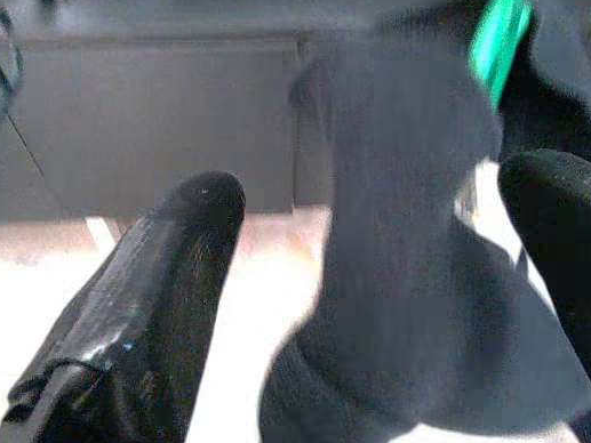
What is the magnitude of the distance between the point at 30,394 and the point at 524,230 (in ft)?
0.292

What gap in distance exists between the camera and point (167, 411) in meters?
0.064

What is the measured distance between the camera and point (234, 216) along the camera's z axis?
3.59 inches

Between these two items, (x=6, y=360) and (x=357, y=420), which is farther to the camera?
(x=6, y=360)

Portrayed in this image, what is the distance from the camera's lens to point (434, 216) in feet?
0.341

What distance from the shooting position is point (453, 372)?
0.350 feet

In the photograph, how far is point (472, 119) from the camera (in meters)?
0.105

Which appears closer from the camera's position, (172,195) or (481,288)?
(172,195)

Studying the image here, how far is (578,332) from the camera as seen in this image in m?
0.079

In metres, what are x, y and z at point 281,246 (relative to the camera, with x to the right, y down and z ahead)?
(-0.030, 0.054, 1.024)

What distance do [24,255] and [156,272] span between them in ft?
3.527

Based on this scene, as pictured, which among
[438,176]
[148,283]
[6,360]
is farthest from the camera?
[6,360]

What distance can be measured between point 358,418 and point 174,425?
5.8cm

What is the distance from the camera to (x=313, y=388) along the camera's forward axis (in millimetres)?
114

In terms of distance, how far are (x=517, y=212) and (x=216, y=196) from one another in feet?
0.202

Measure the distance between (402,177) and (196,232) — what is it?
54 mm

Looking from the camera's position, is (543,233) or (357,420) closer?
(543,233)

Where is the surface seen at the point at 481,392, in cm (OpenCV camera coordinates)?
(4.4, 4.0, 10.9)

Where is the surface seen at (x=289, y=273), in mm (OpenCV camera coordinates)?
(-12, 110, 983)

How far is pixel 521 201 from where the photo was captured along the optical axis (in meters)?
0.093

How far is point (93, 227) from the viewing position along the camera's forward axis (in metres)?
0.967

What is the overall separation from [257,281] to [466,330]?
0.877 meters

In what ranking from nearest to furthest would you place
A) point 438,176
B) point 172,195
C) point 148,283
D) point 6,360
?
point 148,283
point 172,195
point 438,176
point 6,360
